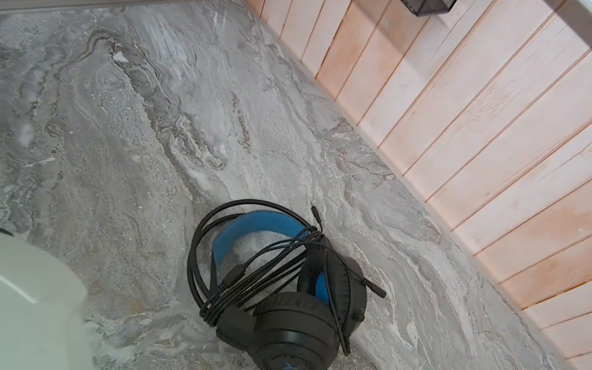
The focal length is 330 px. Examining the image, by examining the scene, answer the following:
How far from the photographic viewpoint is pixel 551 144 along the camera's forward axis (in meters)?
0.477

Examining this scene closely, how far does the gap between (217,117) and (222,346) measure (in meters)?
0.331

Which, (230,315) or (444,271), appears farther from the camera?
(444,271)

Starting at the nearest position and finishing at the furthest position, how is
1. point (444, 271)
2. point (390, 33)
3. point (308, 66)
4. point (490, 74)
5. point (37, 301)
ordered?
1. point (37, 301)
2. point (490, 74)
3. point (444, 271)
4. point (390, 33)
5. point (308, 66)

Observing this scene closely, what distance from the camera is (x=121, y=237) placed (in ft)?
1.342

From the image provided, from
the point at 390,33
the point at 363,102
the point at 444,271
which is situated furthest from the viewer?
the point at 363,102

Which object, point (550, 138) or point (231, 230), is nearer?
point (231, 230)

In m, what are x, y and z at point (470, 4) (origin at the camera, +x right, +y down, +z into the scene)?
(0.269, -0.257, 0.501)

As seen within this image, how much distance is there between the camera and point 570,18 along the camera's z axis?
420 millimetres

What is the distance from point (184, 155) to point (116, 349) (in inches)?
9.79

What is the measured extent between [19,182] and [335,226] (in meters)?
0.384

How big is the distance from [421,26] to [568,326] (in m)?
0.579

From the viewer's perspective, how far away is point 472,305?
52.4 cm

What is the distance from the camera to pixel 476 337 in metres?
0.492

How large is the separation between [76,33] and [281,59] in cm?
33.2

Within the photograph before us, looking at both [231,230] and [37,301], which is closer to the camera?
[37,301]

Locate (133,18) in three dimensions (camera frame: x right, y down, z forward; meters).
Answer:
(-0.262, -0.254, 0.623)

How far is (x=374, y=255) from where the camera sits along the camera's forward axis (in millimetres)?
514

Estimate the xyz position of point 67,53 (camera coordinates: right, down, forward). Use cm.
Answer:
(-31.3, -16.8, 53.3)

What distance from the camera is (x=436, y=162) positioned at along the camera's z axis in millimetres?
620

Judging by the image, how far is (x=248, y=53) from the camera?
2.235ft

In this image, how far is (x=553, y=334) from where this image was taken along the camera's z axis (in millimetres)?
558

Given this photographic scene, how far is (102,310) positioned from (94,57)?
357mm
